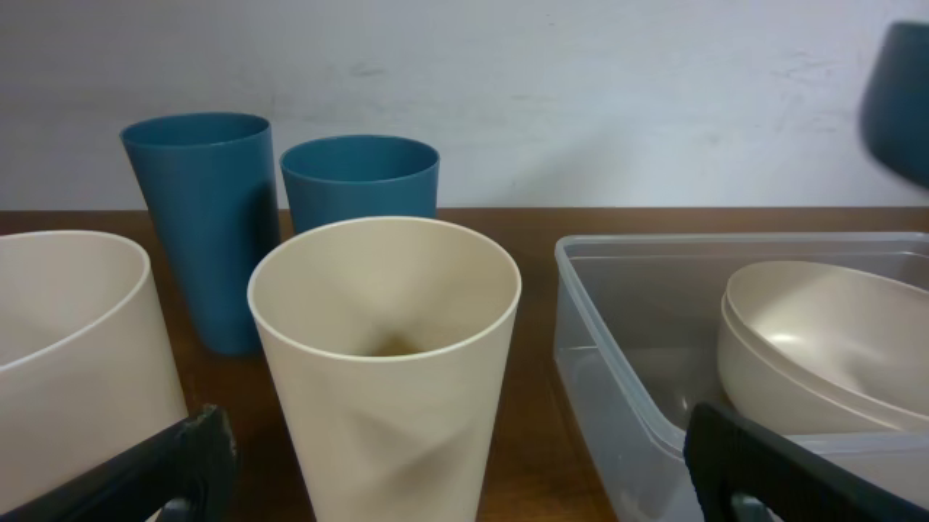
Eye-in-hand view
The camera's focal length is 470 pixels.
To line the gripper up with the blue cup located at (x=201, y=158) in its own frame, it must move five millimetres up.
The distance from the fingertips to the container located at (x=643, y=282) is two hundred ninety-seven millimetres.
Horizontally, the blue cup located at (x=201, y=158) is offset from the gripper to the left.
